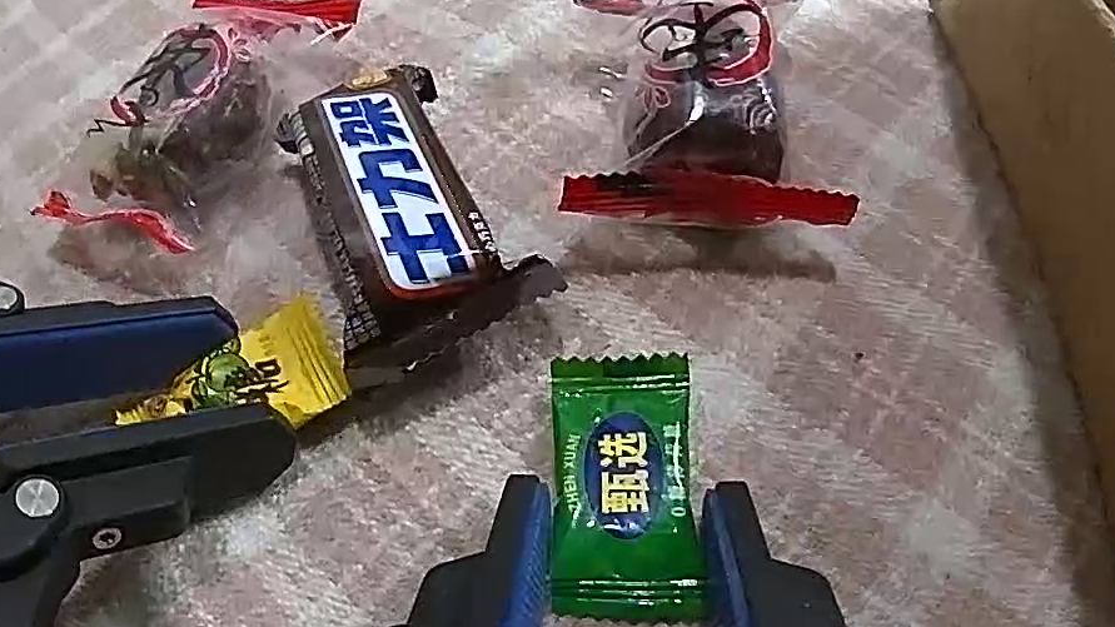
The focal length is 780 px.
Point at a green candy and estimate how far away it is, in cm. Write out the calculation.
Pixel: (628, 487)
Endpoints: (628, 357), (628, 621)
Size in the image = 621 − 357 = 264 px
Physical size ≈ 4.4 cm
Depth = focal length × physical size / size in the image = 780 × 4.4 / 264 = 13.0 cm
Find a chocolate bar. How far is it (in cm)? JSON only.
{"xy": [394, 193], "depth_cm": 13.7}
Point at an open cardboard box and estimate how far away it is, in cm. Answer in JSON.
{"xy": [1113, 217], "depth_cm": 11.2}
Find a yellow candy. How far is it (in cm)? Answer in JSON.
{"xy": [249, 376], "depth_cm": 13.0}
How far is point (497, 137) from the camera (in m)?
0.169
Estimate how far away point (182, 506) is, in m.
0.101
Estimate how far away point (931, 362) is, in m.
0.140
